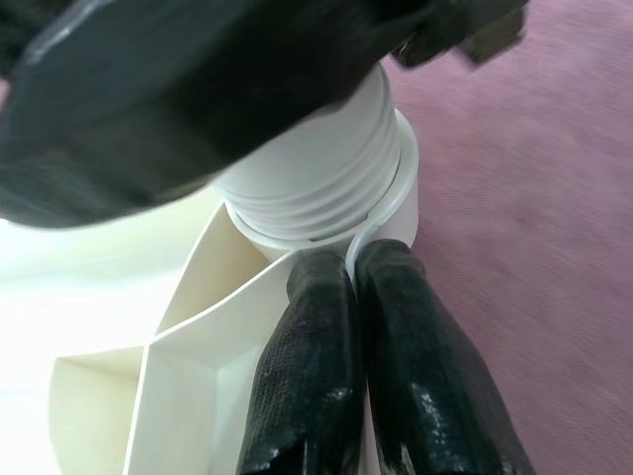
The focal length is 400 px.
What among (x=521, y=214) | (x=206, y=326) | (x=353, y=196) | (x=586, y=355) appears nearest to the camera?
(x=353, y=196)

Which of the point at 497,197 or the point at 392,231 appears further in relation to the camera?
the point at 497,197

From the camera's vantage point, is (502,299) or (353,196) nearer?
(353,196)

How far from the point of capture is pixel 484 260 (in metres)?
0.18

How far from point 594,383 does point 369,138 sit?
5.12 inches

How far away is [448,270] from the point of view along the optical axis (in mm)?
178

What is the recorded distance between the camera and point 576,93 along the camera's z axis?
0.21m

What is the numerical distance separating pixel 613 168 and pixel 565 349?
9.1 cm

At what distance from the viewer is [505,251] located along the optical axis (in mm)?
176

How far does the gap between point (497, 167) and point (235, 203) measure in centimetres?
15.2

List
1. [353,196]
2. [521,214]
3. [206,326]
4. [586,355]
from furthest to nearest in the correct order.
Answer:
[521,214], [586,355], [206,326], [353,196]

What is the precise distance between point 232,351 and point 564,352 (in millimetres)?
123

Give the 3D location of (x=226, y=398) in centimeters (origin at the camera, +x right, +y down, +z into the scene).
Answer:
(-3.2, 5.5, 13.6)

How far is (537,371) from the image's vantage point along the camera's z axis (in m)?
0.15

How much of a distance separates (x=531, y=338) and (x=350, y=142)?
122mm

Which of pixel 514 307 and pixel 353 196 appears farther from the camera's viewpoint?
pixel 514 307

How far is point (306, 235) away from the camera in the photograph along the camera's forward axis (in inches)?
3.75

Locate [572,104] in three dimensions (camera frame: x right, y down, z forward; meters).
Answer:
(0.131, -0.070, 0.208)

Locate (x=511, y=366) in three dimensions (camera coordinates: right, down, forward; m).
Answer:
(0.073, 0.049, 0.153)

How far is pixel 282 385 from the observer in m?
0.06

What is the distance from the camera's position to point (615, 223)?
0.17 meters

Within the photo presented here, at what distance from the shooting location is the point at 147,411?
0.12 meters

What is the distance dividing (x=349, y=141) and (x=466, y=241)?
0.393ft
